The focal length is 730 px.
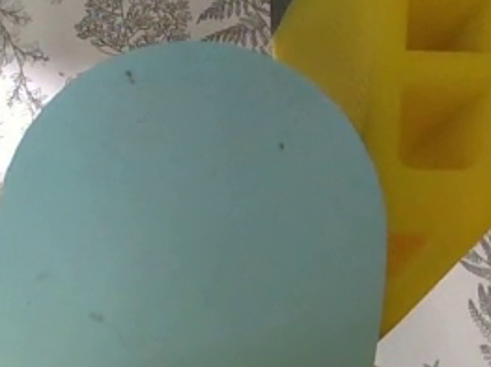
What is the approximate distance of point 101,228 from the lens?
0.226 feet

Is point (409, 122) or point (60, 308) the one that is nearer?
point (60, 308)

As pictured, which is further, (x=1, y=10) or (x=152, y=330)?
(x=1, y=10)

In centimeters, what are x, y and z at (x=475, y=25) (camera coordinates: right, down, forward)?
(2.7, -1.9, 8.9)

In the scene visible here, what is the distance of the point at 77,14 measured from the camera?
369mm

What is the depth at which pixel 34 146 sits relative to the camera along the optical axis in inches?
2.73

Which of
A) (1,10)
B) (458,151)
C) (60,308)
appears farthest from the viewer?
(1,10)

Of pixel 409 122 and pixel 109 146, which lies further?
pixel 409 122

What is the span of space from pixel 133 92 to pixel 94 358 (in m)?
0.026

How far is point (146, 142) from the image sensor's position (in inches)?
2.76

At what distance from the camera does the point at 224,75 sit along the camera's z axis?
0.235 ft

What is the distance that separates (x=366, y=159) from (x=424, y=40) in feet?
0.084

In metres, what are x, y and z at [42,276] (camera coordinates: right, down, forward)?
(-0.019, 0.009, 0.069)

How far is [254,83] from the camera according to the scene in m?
0.072

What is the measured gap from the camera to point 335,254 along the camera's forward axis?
7.2cm

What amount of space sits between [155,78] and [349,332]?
31 millimetres

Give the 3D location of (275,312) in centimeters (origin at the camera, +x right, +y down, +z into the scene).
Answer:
(0.3, 1.2, 7.1)

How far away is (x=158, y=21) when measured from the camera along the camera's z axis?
0.364 metres

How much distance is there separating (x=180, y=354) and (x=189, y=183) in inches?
0.63

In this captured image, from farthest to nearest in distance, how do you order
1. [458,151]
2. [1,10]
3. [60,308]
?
[1,10], [458,151], [60,308]

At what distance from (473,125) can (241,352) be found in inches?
1.56

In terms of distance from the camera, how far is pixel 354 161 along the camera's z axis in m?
0.073
